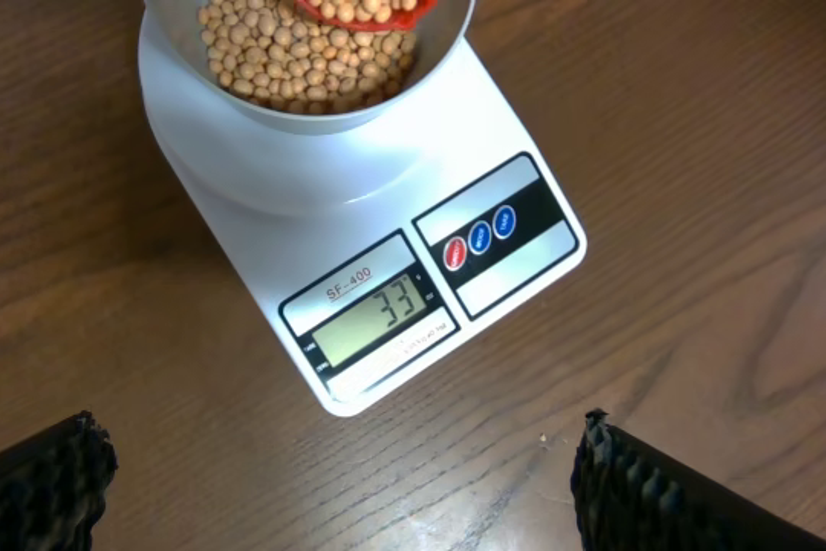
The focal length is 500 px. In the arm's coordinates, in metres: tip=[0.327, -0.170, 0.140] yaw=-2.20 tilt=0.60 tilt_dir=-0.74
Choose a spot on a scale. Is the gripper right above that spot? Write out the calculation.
Scale: at (358, 201)
Going straight down, the gripper lands at: (320, 391)
Offset right in the image ≈ 0.016 m
Offset up in the image ≈ 0.085 m
Image right, in the arm's axes = (cos(yaw), sin(yaw)) = (cos(-2.20), sin(-2.20)) = (-0.589, -0.808)
Image up, in the arm's axes = (-sin(yaw), cos(yaw)) = (0.808, -0.589)
Move = offset right × image right + offset up × image up = 0.016 × (-0.589, -0.808) + 0.085 × (0.808, -0.589) = (0.059, -0.063) m
Goal = tip + move = (0.327, -0.170) + (0.059, -0.063) = (0.386, -0.233) m
Distance to move = √(0.059² + (-0.063)²) = 0.086 m
Lined up (within 0.02 m)? 0.086 ≥ 0.02, so no
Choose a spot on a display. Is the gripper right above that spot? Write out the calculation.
Display: at (373, 320)
Going straight down, the gripper lands at: (320, 391)
Offset right in the image ≈ 0.024 m
Offset up in the image ≈ 0.032 m
Image right, in the arm's axes = (cos(yaw), sin(yaw)) = (cos(-2.20), sin(-2.20)) = (-0.589, -0.808)
Image up, in the arm's axes = (-sin(yaw), cos(yaw)) = (0.808, -0.589)
Move = offset right × image right + offset up × image up = 0.024 × (-0.589, -0.808) + 0.032 × (0.808, -0.589) = (0.012, -0.038) m
Goal = tip + move = (0.327, -0.170) + (0.012, -0.038) = (0.339, -0.208) m
Distance to move = √(0.012² + (-0.038)²) = 0.040 m
Lined up (within 0.02 m)? 0.040 ≥ 0.02, so no
